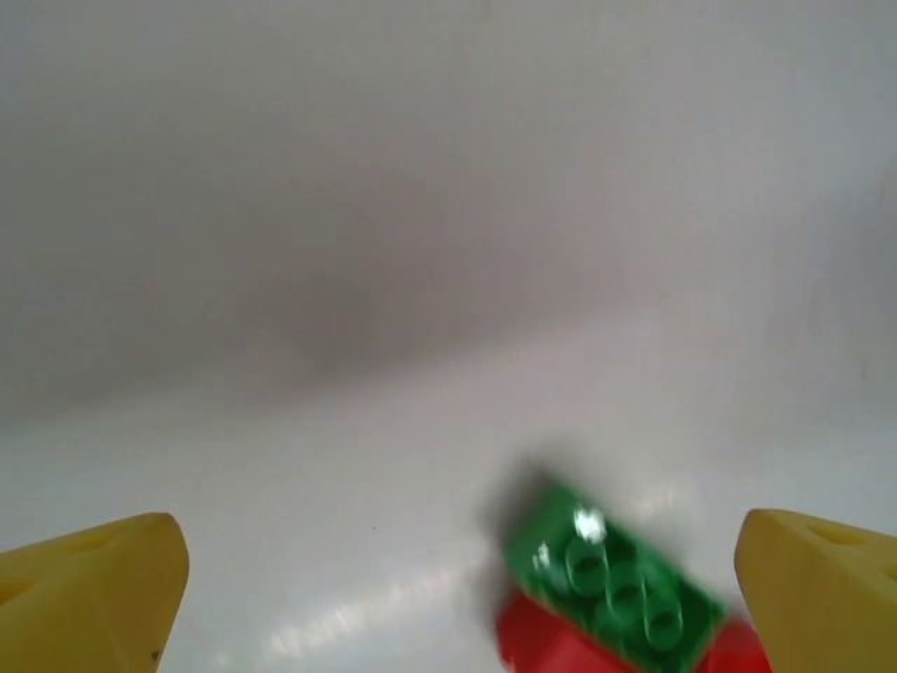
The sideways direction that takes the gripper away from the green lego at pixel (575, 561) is left.
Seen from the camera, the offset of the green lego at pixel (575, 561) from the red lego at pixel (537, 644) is 1.2 centimeters to the right, 2.2 centimeters up and 0.4 centimeters forward.
